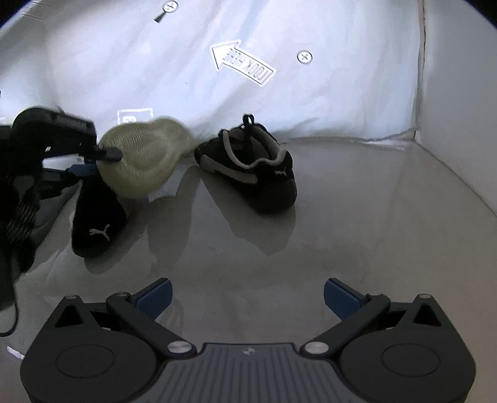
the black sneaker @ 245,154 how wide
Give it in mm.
80 mm, roughly.
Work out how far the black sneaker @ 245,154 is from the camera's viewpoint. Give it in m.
It's 0.292 m away.
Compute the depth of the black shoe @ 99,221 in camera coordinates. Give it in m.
0.282 m, roughly.
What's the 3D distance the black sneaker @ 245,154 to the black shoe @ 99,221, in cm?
They're about 22.3 cm apart.
